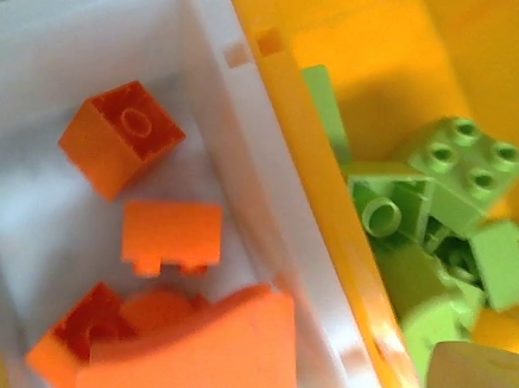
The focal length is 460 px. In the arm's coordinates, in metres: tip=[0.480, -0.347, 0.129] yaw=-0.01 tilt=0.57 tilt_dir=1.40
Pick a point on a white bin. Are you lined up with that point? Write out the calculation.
White bin: at (63, 42)
Where the gripper would land: (203, 330)
Gap right in the picture ≈ -0.041 m
Gap up in the picture ≈ 0.085 m
Picture right, in the arm's axes = (cos(yaw), sin(yaw)) = (cos(-0.01), sin(-0.01)) = (1.000, -0.010)
Picture up, in the arm's axes = (-sin(yaw), cos(yaw)) = (0.010, 1.000)
Move = gap right × picture right + gap up × picture up = -0.041 × (1.000, -0.010) + 0.085 × (0.010, 1.000) = (-0.040, 0.085) m
Goal = tip + move = (0.480, -0.347) + (-0.040, 0.085) = (0.440, -0.262) m
Length of the move = √((-0.040)² + 0.085²) = 0.094 m
Lined up (within 0.02 m)? 0.094 ≥ 0.02, so no
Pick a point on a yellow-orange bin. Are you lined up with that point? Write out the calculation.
Yellow-orange bin: at (491, 18)
Where the gripper would land: (203, 330)
Gap right in the picture ≈ 0.117 m
Gap up in the picture ≈ 0.112 m
Picture right, in the arm's axes = (cos(yaw), sin(yaw)) = (cos(-0.01), sin(-0.01)) = (1.000, -0.010)
Picture up, in the arm's axes = (-sin(yaw), cos(yaw)) = (0.010, 1.000)
Move = gap right × picture right + gap up × picture up = 0.117 × (1.000, -0.010) + 0.112 × (0.010, 1.000) = (0.118, 0.111) m
Goal = tip + move = (0.480, -0.347) + (0.118, 0.111) = (0.598, -0.236) m
Length of the move = √(0.118² + 0.111²) = 0.162 m
Lined up (within 0.02 m)? 0.162 ≥ 0.02, so no
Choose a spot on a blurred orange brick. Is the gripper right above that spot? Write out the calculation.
Blurred orange brick: at (194, 380)
Where the gripper would land: (203, 330)
Gap right in the picture ≈ -0.002 m
Gap up in the picture ≈ -0.014 m
Picture right, in the arm's axes = (cos(yaw), sin(yaw)) = (cos(-0.01), sin(-0.01)) = (1.000, -0.010)
Picture up, in the arm's axes = (-sin(yaw), cos(yaw)) = (0.010, 1.000)
Move = gap right × picture right + gap up × picture up = -0.002 × (1.000, -0.010) + (-0.014) × (0.010, 1.000) = (-0.002, -0.014) m
Goal = tip + move = (0.480, -0.347) + (-0.002, -0.014) = (0.478, -0.361) m
Length of the move = √((-0.002)² + (-0.014)²) = 0.014 m
Lined up (within 0.02 m)? 0.014 < 0.02, so yes
